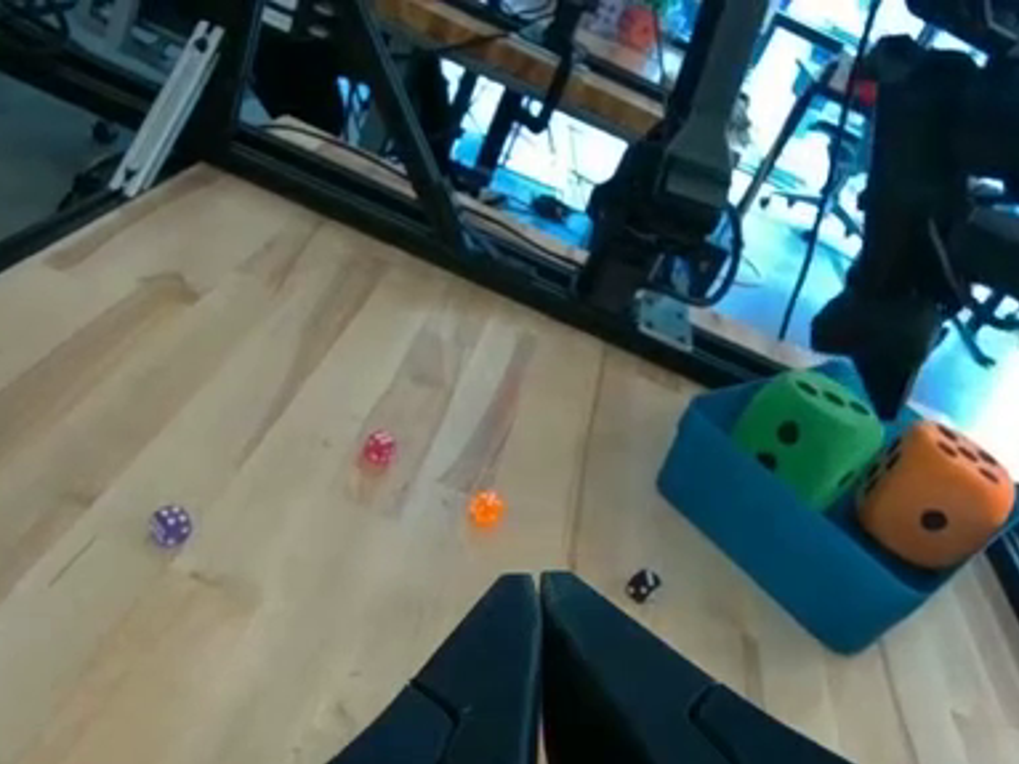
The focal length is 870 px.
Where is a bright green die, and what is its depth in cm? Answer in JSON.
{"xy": [810, 429], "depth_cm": 56.4}
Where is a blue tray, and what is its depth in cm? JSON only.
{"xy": [839, 584], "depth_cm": 50.2}
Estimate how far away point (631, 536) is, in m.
0.540
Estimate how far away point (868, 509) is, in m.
0.646
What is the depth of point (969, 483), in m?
0.594
